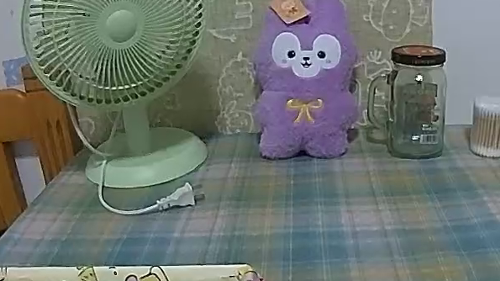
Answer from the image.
Q1. In the camera's view, which way would the green desk fan need to slide to line up with the purple plush: right or left? Format: JSON
A1. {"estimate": "right"}

Q2. Coming at the purple plush from the same side as the green desk fan: is that the right or left in the camera image? Format: JSON
A2. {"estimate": "left"}

Q3. Suppose a fan blew on the cotton swab tub near <491, 129> from the side that faces the centre of the picture. Which way would it get pushed, right or left? Format: JSON
A3. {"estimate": "right"}

